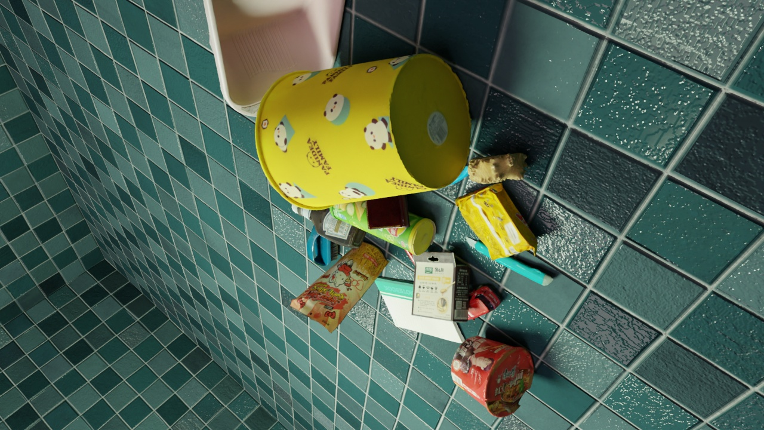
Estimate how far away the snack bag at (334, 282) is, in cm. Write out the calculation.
Edge pixels: (309, 317), (379, 248)
Physical size across the line of sight ≈ 21.0 cm
Apparent size = √((379 - 309)² + (317 - 248)²) = 98 px
Focal length ≈ 550 px
Distance from the camera = focal length × physical size / apparent size = 550 × 21.0 / 98 = 117.9 cm
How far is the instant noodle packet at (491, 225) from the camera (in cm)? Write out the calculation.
Edge pixels: (491, 184), (535, 254)
Physical size across the line of sight ≈ 13.1 cm
Apparent size = √((535 - 491)² + (254 - 184)²) = 83 px
Distance from the camera = focal length × physical size / apparent size = 550 × 13.1 / 83 = 86.8 cm
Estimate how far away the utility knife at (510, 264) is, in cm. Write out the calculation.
Edge pixels: (466, 239), (550, 283)
Physical size across the line of sight ≈ 16.1 cm
Apparent size = √((550 - 466)² + (283 - 239)²) = 95 px
Distance from the camera = focal length × physical size / apparent size = 550 × 16.1 / 95 = 93.2 cm
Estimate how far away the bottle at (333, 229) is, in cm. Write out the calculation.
Edge pixels: (292, 205), (358, 246)
Physical size across the line of sight ≈ 16.9 cm
Apparent size = √((358 - 292)² + (246 - 205)²) = 78 px
Distance from the camera = focal length × physical size / apparent size = 550 × 16.9 / 78 = 119.2 cm
